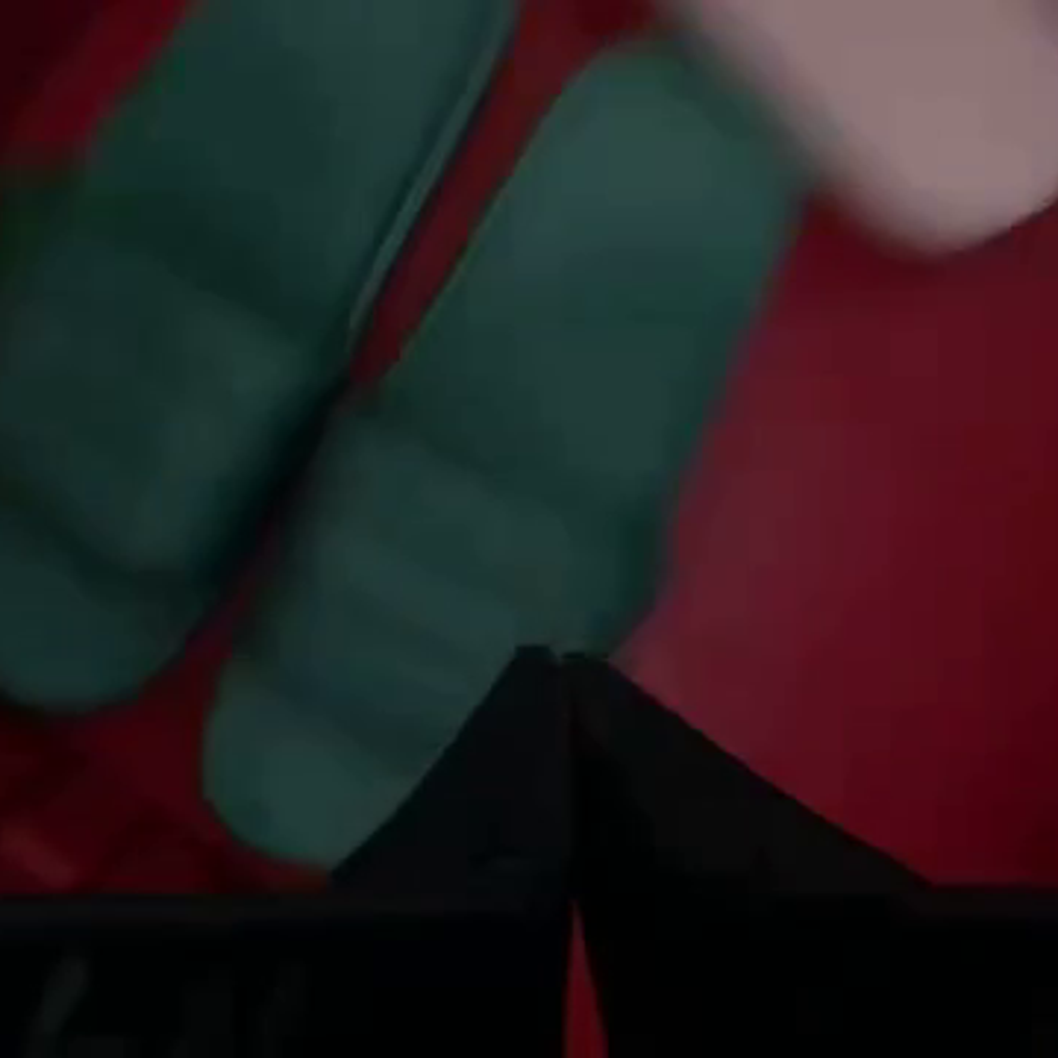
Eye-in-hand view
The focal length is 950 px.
the green slide at (498, 471) camera range (centimetres) = 25
the green slide at (498, 471) width, estimated (centimetres) = 9
max dimension of the green slide at (498, 471) (centimetres) = 24
